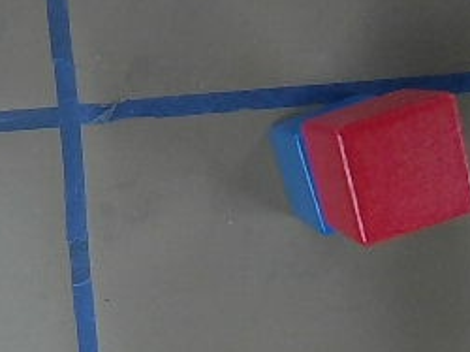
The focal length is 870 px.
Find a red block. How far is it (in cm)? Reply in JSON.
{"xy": [390, 153], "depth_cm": 34.1}
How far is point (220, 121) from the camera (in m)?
0.431
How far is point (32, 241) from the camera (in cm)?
44.0
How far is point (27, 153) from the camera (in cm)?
42.9
